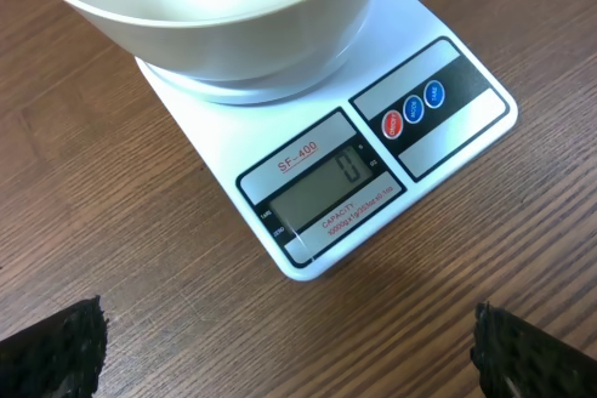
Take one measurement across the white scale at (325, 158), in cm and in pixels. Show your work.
True span ≈ 14.9 cm
Edge pixels: (216, 176), (436, 18)
Apparent span = √((436 - 216)² + (176 - 18)²) = 271 px
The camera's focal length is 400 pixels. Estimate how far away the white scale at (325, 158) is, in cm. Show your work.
Depth = focal length × true span / apparent span = 400 × 14.9 / 271 = 22.0 cm
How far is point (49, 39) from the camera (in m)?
0.264
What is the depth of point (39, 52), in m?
0.261
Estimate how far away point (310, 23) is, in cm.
14.6
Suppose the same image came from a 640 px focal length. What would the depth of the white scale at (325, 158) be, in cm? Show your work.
Depth = focal length × true span / apparent span = 640 × 14.9 / 271 = 35.2 cm
